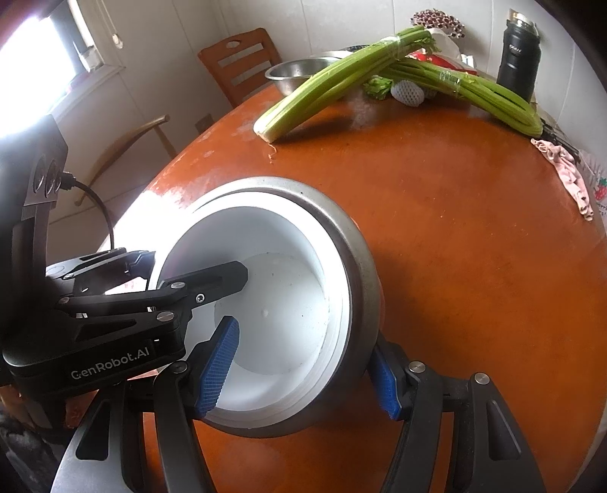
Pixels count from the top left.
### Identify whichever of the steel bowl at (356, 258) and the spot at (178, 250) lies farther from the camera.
spot at (178, 250)

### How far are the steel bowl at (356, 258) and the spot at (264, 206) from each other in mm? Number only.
47

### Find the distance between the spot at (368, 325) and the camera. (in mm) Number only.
85

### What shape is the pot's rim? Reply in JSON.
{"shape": "round"}

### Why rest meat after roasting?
Resting lets the juices settle so the meat stays moist when cut.

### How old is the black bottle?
Can't tell from the photo.

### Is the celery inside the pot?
No, the celery is lying on the table.

